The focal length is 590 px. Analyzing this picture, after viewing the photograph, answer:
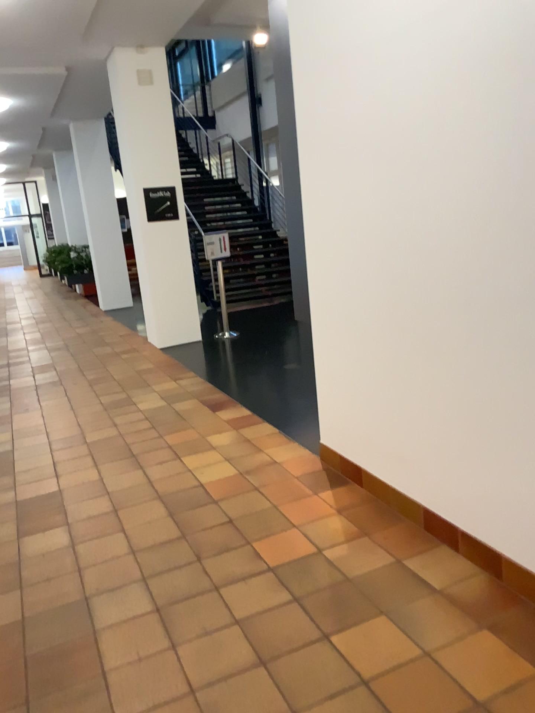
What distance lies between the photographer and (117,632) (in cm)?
227

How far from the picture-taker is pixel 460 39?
6.67ft

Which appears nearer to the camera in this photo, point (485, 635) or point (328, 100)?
point (485, 635)

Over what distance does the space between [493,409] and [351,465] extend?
130cm

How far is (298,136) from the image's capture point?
3.18 m

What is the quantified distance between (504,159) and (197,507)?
2291mm

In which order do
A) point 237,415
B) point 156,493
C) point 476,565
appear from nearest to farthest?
1. point 476,565
2. point 156,493
3. point 237,415

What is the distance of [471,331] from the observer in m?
2.25

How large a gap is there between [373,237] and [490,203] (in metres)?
0.75

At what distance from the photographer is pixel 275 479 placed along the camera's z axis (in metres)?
3.47

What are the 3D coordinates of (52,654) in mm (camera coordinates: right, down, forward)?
(-795, 1140, 2186)

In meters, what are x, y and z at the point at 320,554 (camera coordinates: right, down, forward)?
(0.24, 0.93, 2.65)

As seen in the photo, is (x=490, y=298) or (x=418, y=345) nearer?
(x=490, y=298)

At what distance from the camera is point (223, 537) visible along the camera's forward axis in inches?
113

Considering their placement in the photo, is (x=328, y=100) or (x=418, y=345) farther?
(x=328, y=100)

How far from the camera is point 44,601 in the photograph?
8.30 feet

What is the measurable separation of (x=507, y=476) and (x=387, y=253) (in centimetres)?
107

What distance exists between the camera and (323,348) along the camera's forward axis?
132 inches

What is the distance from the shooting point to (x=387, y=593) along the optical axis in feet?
7.66

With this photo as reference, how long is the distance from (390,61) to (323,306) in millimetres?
1306

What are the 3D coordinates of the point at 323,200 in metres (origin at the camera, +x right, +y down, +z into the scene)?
(0.30, -0.78, 3.09)

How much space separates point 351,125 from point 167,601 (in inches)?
88.8

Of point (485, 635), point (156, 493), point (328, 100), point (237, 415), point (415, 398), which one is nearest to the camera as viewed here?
point (485, 635)
